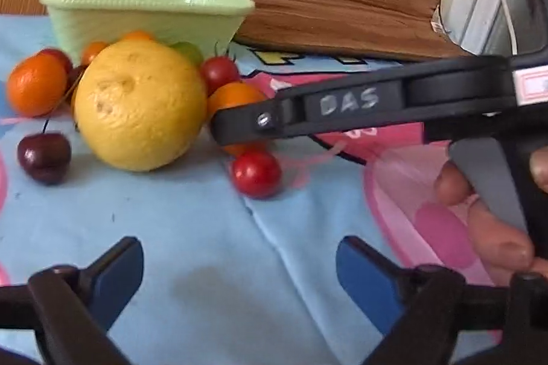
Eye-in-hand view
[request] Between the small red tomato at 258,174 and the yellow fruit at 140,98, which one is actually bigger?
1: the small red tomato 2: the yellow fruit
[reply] 2
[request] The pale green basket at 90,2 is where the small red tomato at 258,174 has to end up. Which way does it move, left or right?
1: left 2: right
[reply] 1
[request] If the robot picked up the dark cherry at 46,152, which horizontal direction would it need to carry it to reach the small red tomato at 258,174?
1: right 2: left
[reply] 1
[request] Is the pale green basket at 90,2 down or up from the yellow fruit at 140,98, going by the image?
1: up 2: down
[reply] 1
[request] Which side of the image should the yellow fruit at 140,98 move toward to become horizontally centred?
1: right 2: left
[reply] 1
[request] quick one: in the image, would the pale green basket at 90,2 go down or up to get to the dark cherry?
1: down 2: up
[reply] 1
